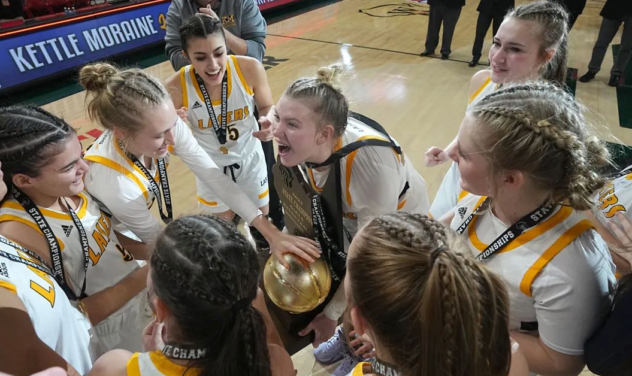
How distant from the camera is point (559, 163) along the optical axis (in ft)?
3.87

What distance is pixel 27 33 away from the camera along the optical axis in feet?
17.0

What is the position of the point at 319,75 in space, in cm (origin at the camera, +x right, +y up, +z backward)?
(1, 54, -176)

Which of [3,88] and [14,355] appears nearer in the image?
[14,355]

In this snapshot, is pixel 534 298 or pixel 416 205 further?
pixel 416 205

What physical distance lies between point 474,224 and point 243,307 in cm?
100

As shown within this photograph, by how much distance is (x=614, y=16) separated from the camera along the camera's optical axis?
5.25 meters

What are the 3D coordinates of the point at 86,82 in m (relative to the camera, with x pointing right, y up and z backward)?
(-1.09, 0.50, -1.68)

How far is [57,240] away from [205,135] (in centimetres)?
136

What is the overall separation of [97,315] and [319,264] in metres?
0.97

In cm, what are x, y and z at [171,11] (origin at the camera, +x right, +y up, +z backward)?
(-118, 143, -289)

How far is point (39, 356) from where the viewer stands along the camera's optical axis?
103 cm

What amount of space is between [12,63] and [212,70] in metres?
4.78

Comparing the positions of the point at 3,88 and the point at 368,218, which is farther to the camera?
the point at 3,88

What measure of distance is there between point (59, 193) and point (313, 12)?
10352 mm

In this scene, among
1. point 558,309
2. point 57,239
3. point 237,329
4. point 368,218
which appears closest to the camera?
point 237,329

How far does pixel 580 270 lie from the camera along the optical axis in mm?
1127

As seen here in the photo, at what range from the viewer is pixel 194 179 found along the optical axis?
3.81 meters

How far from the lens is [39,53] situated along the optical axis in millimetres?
5352

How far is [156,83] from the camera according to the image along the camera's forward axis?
1820 mm

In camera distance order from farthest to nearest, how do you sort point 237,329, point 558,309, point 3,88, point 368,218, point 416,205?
point 3,88, point 416,205, point 368,218, point 558,309, point 237,329

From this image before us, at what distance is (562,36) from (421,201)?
125 centimetres

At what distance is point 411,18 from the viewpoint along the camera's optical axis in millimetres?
9729
